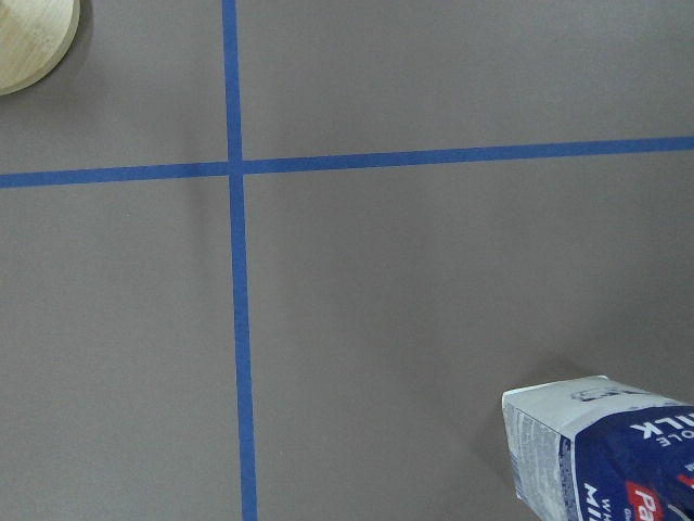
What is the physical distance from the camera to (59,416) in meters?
0.338

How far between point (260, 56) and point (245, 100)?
0.034m

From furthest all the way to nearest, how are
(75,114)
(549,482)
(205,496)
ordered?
(75,114) > (205,496) > (549,482)

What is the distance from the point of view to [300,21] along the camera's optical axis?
0.362m

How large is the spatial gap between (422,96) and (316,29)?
90 millimetres

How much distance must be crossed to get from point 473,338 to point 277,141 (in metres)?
0.192

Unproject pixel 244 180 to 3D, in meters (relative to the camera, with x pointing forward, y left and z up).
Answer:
(0.352, 0.072, 0.058)

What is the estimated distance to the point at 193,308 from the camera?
1.129ft

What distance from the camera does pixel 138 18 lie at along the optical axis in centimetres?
36.2

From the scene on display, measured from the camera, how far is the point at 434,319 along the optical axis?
34.4cm

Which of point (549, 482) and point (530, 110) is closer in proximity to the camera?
point (549, 482)

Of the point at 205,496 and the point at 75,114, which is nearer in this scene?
the point at 205,496

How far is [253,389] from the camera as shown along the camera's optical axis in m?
0.340

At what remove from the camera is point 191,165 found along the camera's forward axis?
1.156 feet

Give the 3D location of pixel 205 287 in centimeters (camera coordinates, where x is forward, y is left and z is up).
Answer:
(34.5, 9.7, -1.6)

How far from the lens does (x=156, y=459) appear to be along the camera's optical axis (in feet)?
1.102

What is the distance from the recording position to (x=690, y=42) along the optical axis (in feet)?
1.186

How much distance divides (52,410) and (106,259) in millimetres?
107

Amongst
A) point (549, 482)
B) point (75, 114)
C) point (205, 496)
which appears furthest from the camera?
point (75, 114)

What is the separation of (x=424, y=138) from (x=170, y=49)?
0.192 metres

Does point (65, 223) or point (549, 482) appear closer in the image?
point (549, 482)

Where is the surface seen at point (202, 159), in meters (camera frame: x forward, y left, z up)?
(0.353, 0.102, 0.073)

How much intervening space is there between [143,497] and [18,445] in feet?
0.300
